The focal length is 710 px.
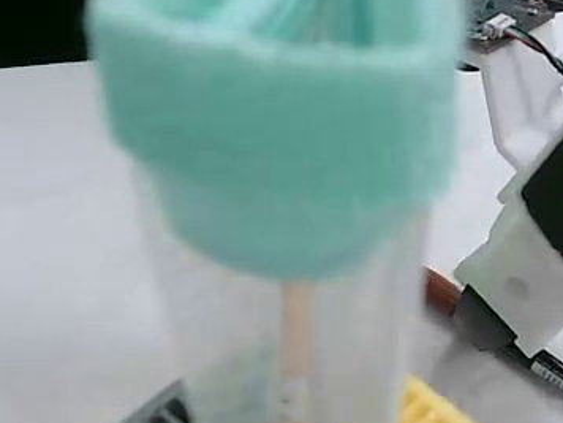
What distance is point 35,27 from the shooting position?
0.652 metres

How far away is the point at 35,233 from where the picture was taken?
0.323 m

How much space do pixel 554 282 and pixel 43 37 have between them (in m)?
0.563

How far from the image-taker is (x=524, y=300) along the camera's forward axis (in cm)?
22.6

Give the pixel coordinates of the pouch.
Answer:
[280, 124]

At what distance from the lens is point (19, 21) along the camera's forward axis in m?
0.647

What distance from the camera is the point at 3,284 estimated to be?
0.991ft

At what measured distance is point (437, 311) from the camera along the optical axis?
0.964 ft

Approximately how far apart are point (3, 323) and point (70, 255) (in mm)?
40

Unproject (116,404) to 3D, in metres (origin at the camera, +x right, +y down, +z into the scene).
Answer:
(-0.059, 0.069, 0.258)

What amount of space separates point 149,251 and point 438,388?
0.136 metres

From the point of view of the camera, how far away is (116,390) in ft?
0.862

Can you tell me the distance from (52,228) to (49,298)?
41mm

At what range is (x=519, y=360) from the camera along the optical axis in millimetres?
269

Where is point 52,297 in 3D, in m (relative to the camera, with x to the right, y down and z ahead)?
(-0.092, 0.035, 0.296)
